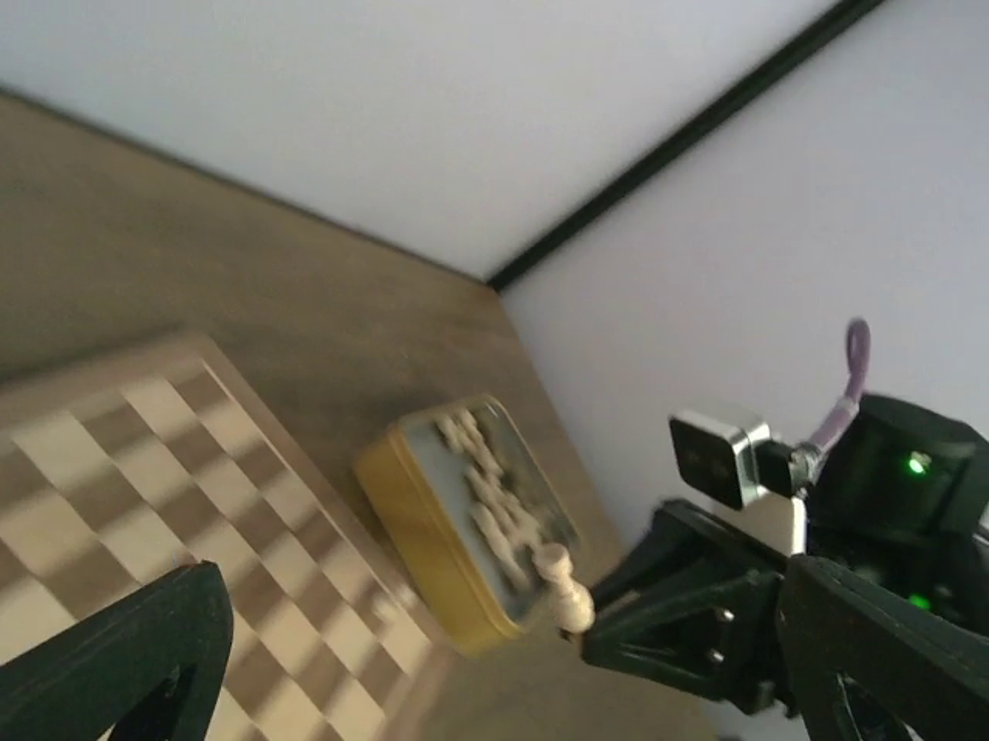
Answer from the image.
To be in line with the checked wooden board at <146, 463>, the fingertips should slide 19.3cm to the left.
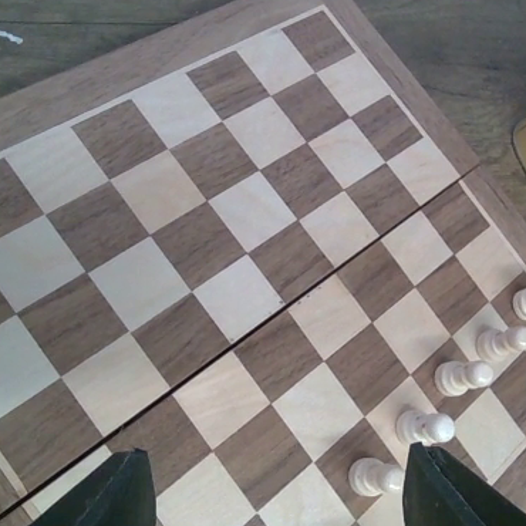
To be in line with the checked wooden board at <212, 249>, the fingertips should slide 2.9cm to the left.
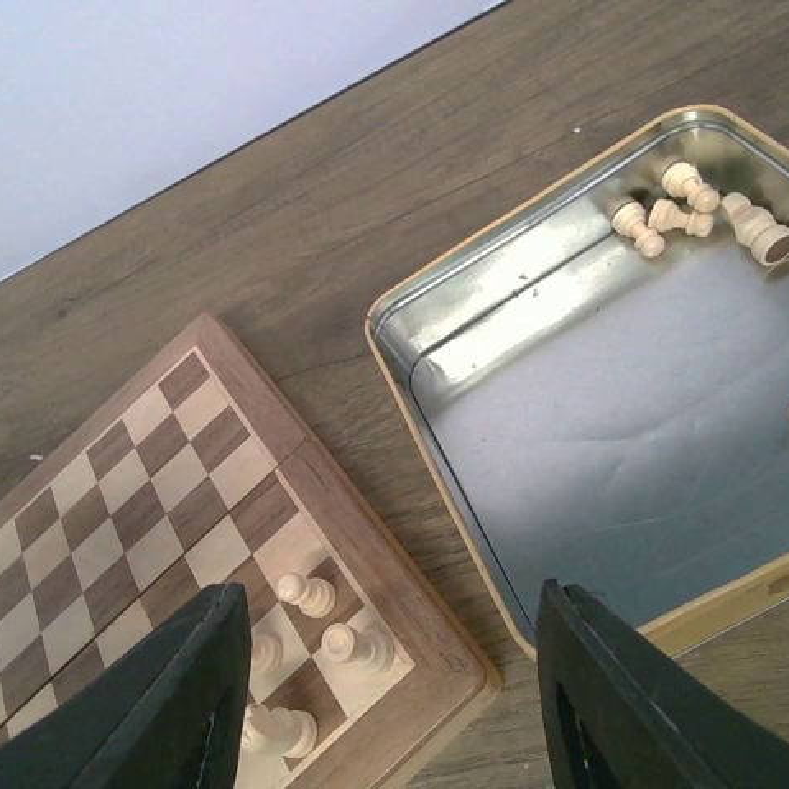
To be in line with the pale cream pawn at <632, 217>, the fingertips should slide 11.7cm to the right.
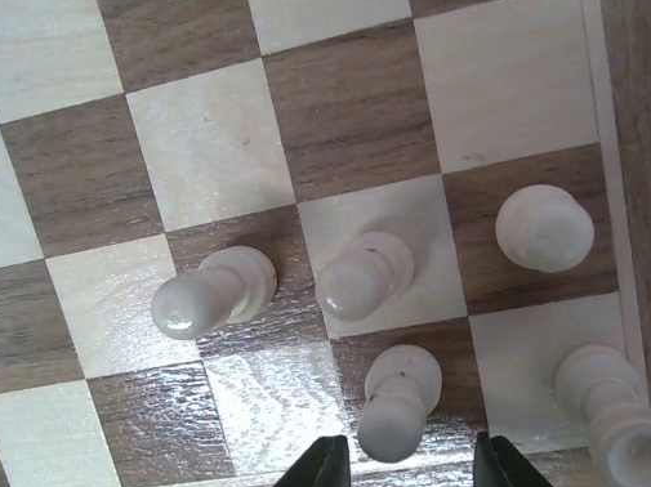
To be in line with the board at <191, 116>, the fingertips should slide 4.6cm to the left.
